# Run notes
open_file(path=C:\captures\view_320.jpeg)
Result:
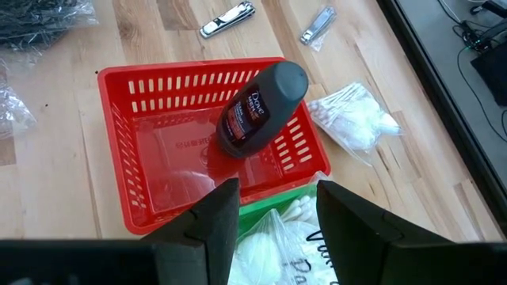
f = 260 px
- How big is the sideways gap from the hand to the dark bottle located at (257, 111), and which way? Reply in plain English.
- 0.8 cm to the left.
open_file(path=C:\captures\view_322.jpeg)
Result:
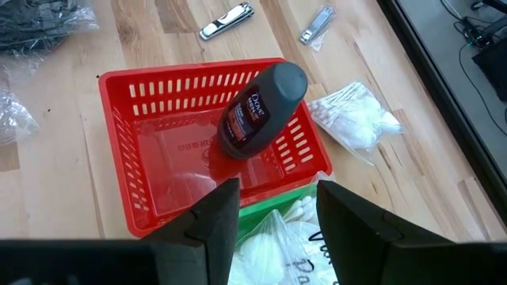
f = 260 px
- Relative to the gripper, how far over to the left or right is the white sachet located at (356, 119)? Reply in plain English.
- Close to 9.8 cm to the right.
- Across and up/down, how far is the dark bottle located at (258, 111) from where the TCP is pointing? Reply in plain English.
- Adjust 0.7 cm to the left and 1.6 cm up.
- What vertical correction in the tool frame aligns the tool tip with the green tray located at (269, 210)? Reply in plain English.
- Around 5.3 cm down, I think.
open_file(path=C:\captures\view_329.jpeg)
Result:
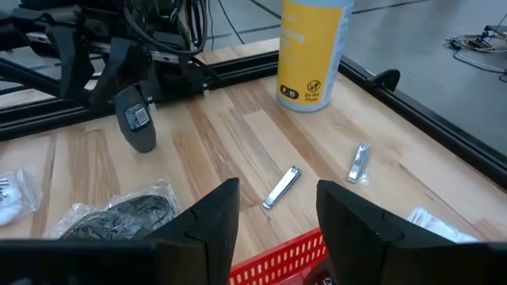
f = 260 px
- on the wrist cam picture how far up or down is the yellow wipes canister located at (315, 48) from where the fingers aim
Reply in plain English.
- A correction of 5.4 cm up.
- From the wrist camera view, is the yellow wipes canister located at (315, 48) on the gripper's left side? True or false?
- false
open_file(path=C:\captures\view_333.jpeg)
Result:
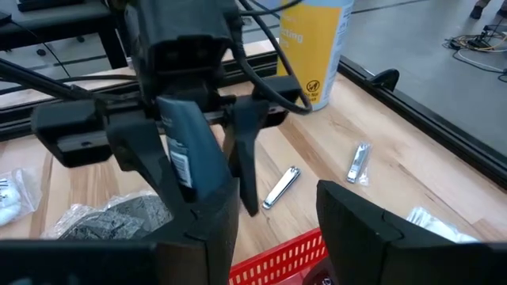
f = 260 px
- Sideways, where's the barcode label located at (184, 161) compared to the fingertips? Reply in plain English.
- My estimate is 5.2 cm to the left.
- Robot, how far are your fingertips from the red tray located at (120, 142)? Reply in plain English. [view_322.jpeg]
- Roughly 11.5 cm.
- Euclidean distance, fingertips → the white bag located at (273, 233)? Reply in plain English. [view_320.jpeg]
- About 7.5 cm.
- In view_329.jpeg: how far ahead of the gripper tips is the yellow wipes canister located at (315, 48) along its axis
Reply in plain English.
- About 33.1 cm along the axis.
